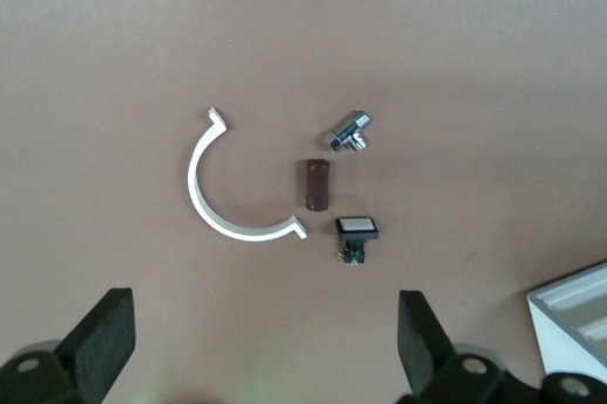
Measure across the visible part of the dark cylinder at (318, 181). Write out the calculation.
Physical span ≈ 6.5 cm
Edges: (318, 159), (318, 210)
Apparent span = 210 − 159 = 51 px
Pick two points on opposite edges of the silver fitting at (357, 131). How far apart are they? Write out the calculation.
Physical span ≈ 5.7 cm
Edges: (335, 150), (370, 121)
Apparent span = √((370 − 335)² + (150 − 121)²) = 45 px
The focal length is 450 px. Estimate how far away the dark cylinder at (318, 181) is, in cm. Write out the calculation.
Depth = focal length × physical span / apparent span = 450 × 6.5 / 51 = 57.4 cm
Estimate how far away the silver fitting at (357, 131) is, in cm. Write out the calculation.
Depth = focal length × physical span / apparent span = 450 × 5.7 / 45 = 57.0 cm
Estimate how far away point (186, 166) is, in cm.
56.3
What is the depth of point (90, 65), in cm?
52.1
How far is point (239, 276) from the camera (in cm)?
61.0
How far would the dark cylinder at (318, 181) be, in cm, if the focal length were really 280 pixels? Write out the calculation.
Depth = focal length × physical span / apparent span = 280 × 6.5 / 51 = 35.7 cm
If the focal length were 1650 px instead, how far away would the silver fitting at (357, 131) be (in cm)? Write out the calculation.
Depth = focal length × physical span / apparent span = 1650 × 5.7 / 45 = 209.0 cm
